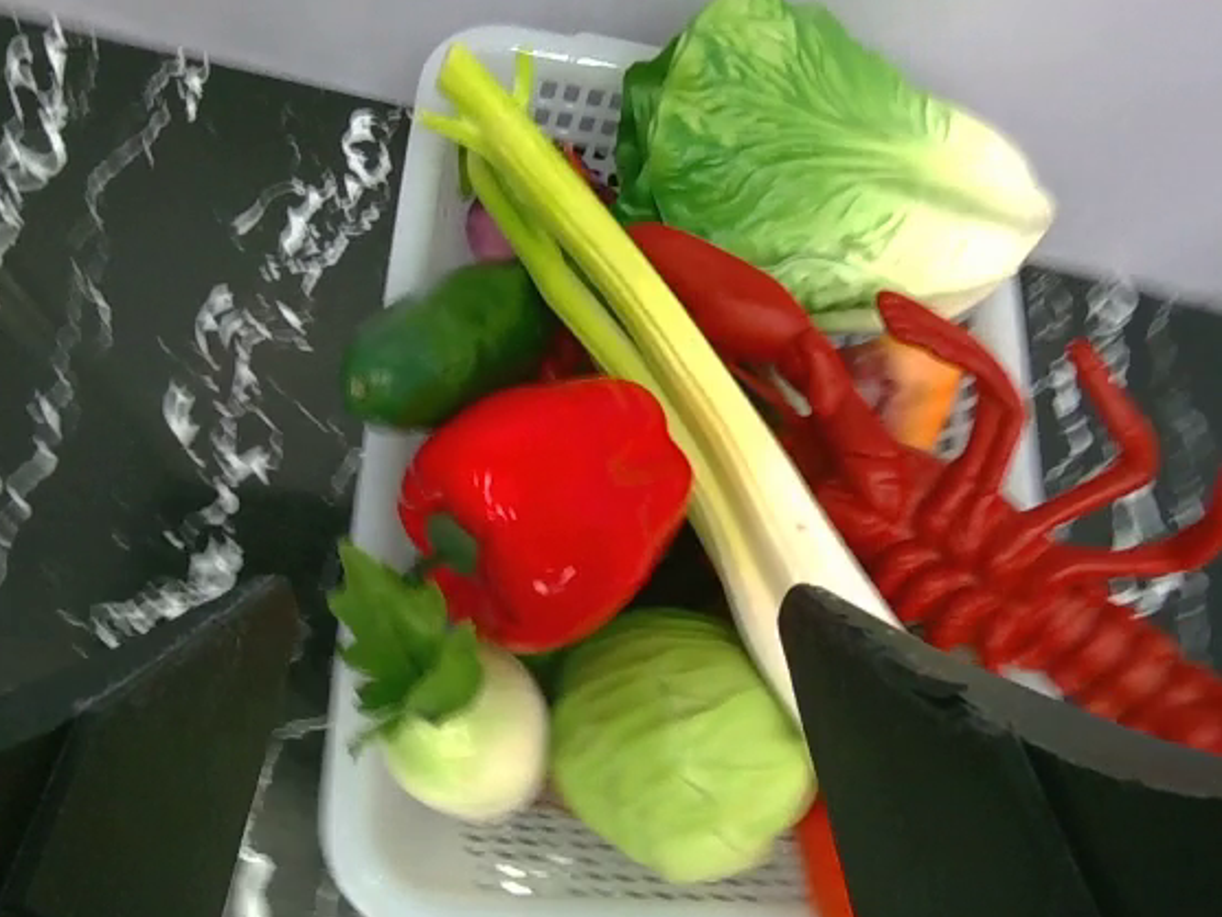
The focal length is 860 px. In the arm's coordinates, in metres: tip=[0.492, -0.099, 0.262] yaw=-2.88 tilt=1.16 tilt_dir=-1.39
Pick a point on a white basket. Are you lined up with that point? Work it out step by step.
White basket: at (503, 913)
Where the gripper would land if lowered vertically: (478, 657)
Gap right in the picture: about 0.016 m
Gap up in the picture: about -0.075 m
Picture right, in the arm's axes = (cos(yaw), sin(yaw)) = (cos(-2.88), sin(-2.88)) = (-0.966, -0.259)
Picture up, in the arm's axes = (-sin(yaw), cos(yaw)) = (0.259, -0.966)
Move = gap right * picture right + gap up * picture up = 0.016 * (-0.966, -0.259) + (-0.075) * (0.259, -0.966) = (-0.035, 0.068) m
Target = tip + move = (0.492, -0.099) + (-0.035, 0.068) = (0.457, -0.031) m
Length of the move = sqrt((-0.035)^2 + 0.068^2) = 0.076 m
Lined up (within 0.02 m)? 0.076 >= 0.02, so no
